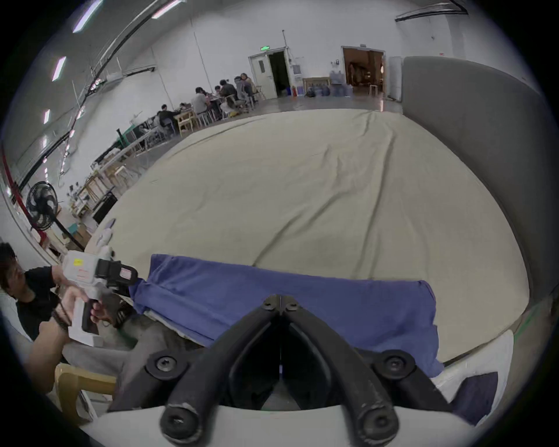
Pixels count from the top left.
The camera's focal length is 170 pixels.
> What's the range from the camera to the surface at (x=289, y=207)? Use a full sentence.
The surface at (x=289, y=207) sits 38.3 cm from the camera.
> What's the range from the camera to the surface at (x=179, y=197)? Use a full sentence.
The surface at (x=179, y=197) sits 52.4 cm from the camera.
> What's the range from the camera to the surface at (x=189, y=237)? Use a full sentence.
The surface at (x=189, y=237) sits 38.2 cm from the camera.
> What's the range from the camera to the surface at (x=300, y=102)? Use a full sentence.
The surface at (x=300, y=102) sits 415.0 cm from the camera.
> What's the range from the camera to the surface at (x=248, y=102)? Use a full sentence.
The surface at (x=248, y=102) sits 385.7 cm from the camera.
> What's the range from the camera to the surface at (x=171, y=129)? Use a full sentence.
The surface at (x=171, y=129) sits 434.9 cm from the camera.
